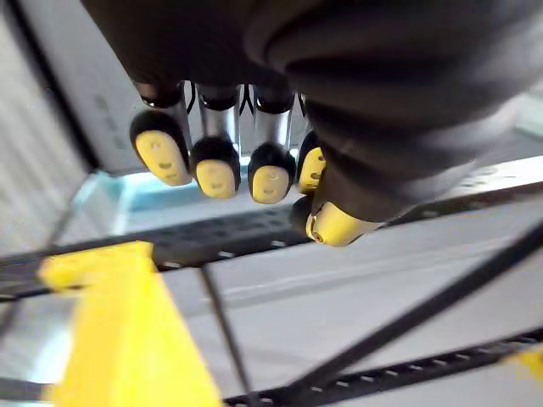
- At what distance from the camera does the surface at (31, 39) appear? Roughly is fine.
- about 45 inches
- Estimate depth: the surface at (207, 113). Roughly is fine.
- about 5 inches
- What's the 3D distance the surface at (424, 44) to the surface at (31, 39)? Roughly is fine.
- about 70 inches
- So how far away from us is the surface at (292, 163) in this picture? Roughly is fine.
- about 5 inches
- Tell me the distance from the viewpoint to the surface at (158, 122). Roughly is fine.
- about 4 inches
